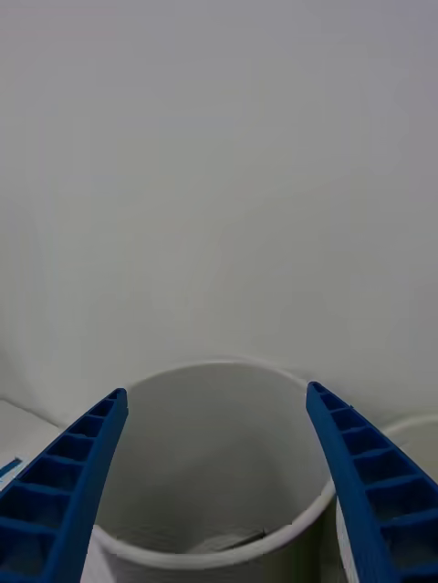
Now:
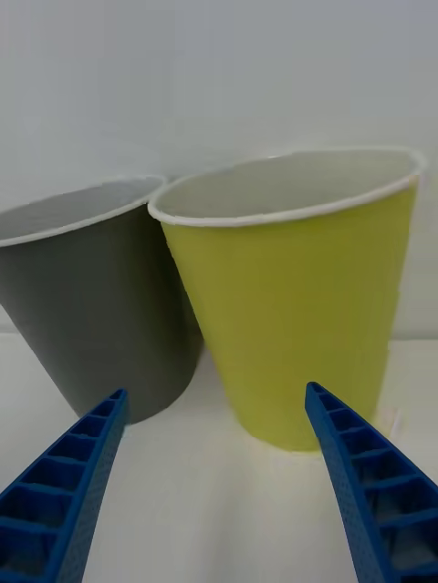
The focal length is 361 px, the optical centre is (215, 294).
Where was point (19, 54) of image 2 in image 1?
[183, 213]
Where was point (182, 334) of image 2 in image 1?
out of view
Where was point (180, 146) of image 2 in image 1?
[355, 360]
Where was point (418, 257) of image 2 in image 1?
out of view
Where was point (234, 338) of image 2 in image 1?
out of view
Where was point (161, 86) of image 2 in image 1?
[349, 290]
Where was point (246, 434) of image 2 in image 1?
out of view
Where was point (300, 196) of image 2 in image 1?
out of view
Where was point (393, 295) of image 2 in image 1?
out of view
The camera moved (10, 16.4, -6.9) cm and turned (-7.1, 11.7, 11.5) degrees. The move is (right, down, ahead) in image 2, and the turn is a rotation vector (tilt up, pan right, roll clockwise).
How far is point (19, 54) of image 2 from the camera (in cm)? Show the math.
Match in image 1: (183, 213)
Lens distortion: too large to triangulate
Depth by eye ≈ 40.3 cm
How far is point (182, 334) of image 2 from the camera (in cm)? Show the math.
Match in image 1: out of view, so can't triangulate
Depth by eye ≈ 41.4 cm
